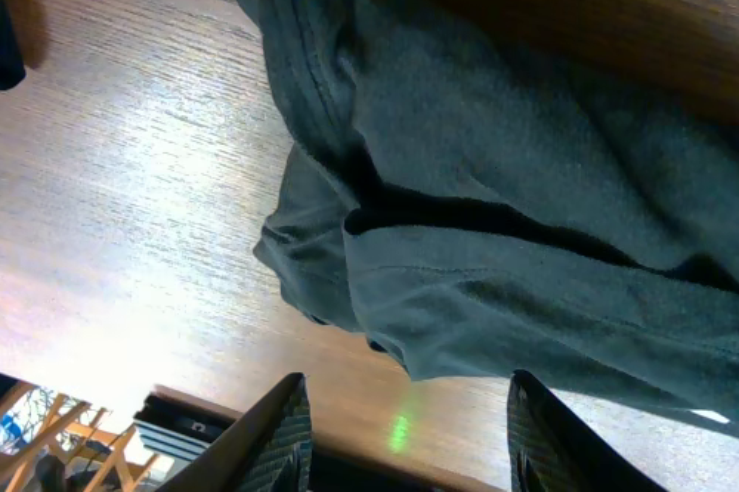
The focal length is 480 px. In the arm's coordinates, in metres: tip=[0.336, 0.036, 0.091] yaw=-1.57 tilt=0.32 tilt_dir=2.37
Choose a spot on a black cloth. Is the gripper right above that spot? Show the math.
Black cloth: at (531, 225)
Spot straight below the gripper: (460, 203)
Offset right in the picture ≈ 0.022 m
Offset up in the picture ≈ -0.005 m
Picture right, in the arm's axes = (cos(yaw), sin(yaw)) = (cos(-1.57), sin(-1.57)) = (0.001, -1.000)
Picture up, in the arm's axes = (-sin(yaw), cos(yaw)) = (1.000, 0.001)
Move = offset right × picture right + offset up × picture up = 0.022 × (0.001, -1.000) + (-0.005) × (1.000, 0.001) = (-0.005, -0.022) m
Target = tip + move = (0.336, 0.036) + (-0.005, -0.022) = (0.331, 0.014) m
Distance to move = √((-0.005)² + (-0.022)²) = 0.023 m
Lined up (within 0.02 m)? 0.023 ≥ 0.02, so no
